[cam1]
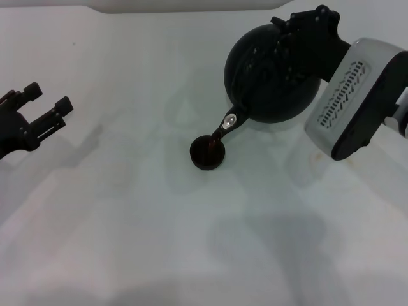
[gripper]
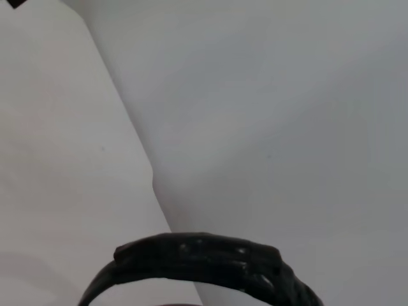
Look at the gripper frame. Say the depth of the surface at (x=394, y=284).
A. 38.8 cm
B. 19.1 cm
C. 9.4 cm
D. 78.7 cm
A
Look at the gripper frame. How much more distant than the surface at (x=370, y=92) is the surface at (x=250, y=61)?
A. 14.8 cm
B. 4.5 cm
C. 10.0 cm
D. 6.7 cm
C
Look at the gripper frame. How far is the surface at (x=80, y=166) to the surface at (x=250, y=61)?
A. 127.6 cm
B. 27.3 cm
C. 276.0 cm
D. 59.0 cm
B
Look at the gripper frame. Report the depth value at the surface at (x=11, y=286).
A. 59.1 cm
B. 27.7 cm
B
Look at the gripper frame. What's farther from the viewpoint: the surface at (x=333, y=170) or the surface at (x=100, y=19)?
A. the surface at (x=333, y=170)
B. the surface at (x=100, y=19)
B
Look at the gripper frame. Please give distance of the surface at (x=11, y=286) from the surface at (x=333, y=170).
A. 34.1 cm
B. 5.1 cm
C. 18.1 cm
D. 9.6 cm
A
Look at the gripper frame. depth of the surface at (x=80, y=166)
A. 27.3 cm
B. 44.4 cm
B
